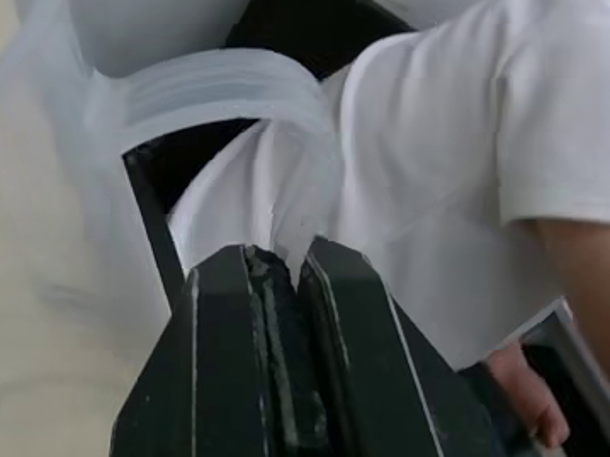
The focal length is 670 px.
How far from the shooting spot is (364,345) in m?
0.067

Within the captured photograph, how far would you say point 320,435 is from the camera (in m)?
0.062

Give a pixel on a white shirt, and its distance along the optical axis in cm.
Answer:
(491, 146), 55.1 cm

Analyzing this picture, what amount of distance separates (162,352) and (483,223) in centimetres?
52.4

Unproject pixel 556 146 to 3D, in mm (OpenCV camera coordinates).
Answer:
(178, -59, 497)

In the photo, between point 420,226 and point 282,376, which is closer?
point 282,376

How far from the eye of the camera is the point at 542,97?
519mm

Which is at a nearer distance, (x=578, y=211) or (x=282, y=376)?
(x=282, y=376)

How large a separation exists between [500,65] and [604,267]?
187mm

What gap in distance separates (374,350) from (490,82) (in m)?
0.528

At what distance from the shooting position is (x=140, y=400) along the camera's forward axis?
0.212 ft

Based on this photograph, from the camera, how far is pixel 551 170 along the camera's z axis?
493 mm

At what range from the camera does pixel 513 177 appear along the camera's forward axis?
519 mm

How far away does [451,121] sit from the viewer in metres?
0.572

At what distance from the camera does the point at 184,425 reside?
2.33 inches

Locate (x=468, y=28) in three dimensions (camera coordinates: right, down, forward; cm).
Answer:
(14.2, -17.7, 60.1)
